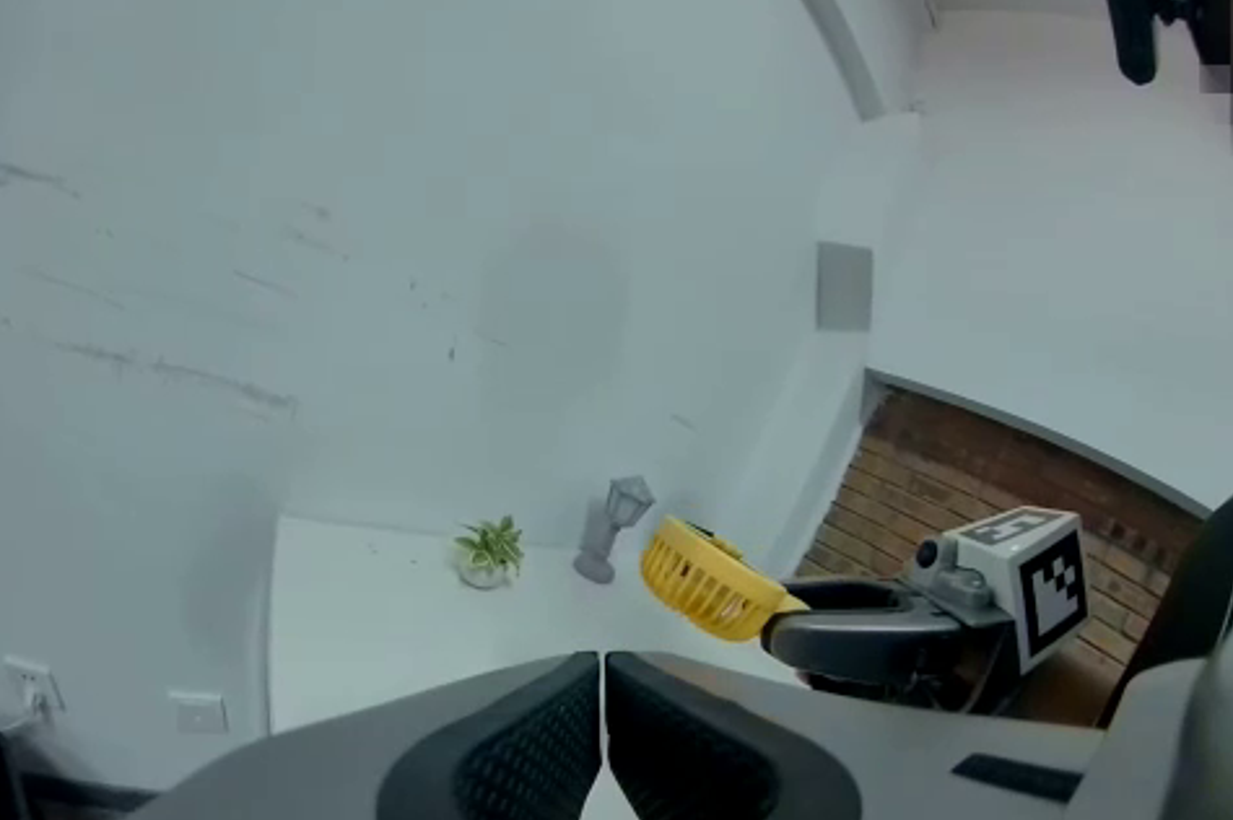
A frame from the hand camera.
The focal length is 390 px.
Input: How far off is the thing at column 707, row 579 from whoever took this picture? Roughly is fine.
Output: 7 in
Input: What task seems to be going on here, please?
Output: A robot gripper handling a yellow slatted object
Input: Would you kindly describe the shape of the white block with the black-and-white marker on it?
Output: Roughly a cube
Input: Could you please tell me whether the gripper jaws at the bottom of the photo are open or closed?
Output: The gripper jaws are closed, with their tips together.
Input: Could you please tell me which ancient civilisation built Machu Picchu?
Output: The Inca
Input: Measure longest side of the thing at column 707, row 579. Roughly is fine.
Output: 3 in
